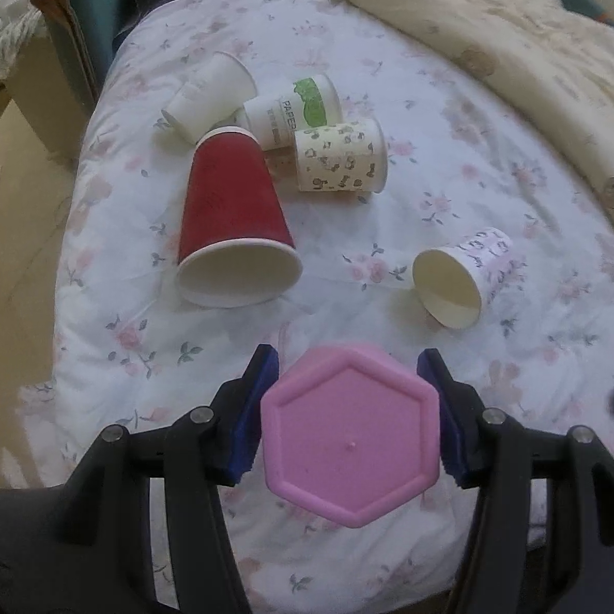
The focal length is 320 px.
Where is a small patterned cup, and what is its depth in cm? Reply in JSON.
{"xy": [464, 278], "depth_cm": 21.7}
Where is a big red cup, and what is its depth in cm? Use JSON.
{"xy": [231, 232], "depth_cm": 17.0}
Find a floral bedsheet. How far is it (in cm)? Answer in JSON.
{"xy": [448, 175], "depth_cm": 33.2}
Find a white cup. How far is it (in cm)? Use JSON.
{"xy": [208, 97], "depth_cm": 24.2}
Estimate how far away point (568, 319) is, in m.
0.293
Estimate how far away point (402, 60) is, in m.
0.401
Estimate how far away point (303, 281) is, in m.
0.256
